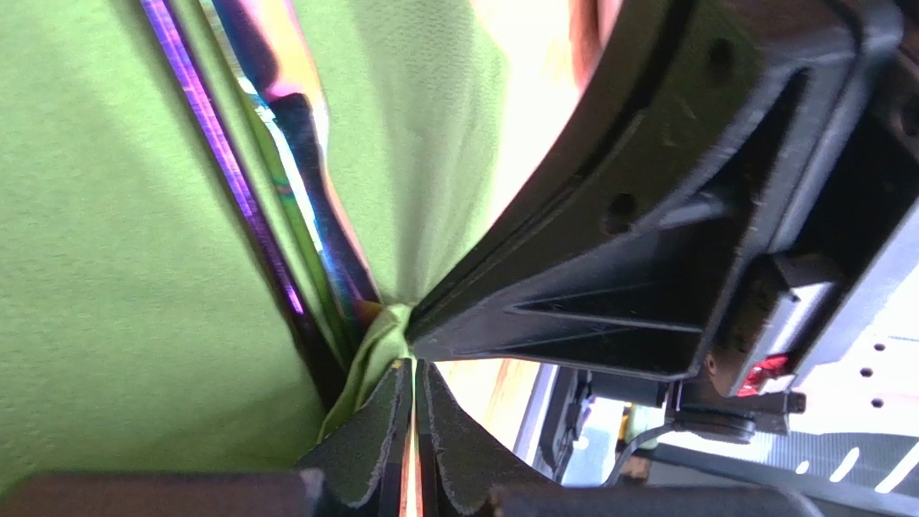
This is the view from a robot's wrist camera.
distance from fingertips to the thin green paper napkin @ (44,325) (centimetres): 9
